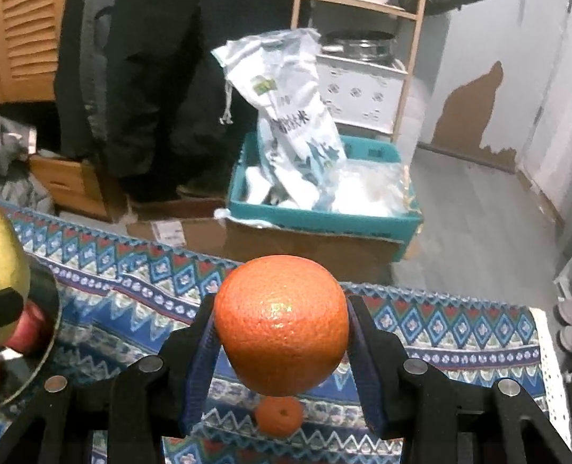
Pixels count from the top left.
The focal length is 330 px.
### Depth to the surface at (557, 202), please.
The surface at (557, 202) is at a depth of 125.7 cm.

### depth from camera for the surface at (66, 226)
The distance between the lens and the surface at (66, 226) is 43.4 cm.

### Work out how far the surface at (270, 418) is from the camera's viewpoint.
The picture puts the surface at (270, 418) at a depth of 27.0 cm.

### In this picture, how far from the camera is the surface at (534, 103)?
The z-distance from the camera to the surface at (534, 103) is 128.0 cm.

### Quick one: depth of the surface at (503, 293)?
Measured from the camera, the surface at (503, 293) is 91.9 cm away.

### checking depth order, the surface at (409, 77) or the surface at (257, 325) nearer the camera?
In this photo, of the surface at (409, 77) and the surface at (257, 325), the one closer to the camera is the surface at (257, 325).

